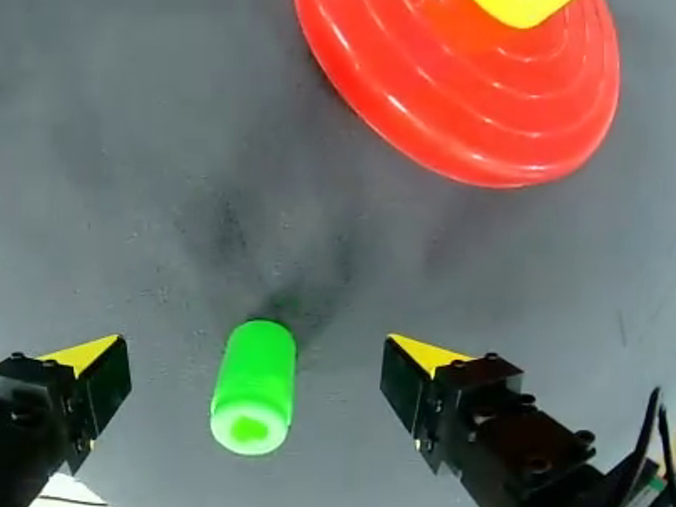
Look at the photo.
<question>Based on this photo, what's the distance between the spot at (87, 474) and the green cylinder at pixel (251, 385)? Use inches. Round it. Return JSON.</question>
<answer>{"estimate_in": 7}</answer>
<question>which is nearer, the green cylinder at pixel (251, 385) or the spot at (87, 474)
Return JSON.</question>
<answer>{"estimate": "green cylinder at pixel (251, 385)"}</answer>
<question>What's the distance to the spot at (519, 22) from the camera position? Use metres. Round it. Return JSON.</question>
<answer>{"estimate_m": 0.10}</answer>
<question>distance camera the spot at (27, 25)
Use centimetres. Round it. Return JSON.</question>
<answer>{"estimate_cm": 10}</answer>
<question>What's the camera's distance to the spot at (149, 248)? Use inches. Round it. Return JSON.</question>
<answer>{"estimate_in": 5}</answer>
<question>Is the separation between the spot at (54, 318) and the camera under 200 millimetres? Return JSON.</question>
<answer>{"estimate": true}</answer>
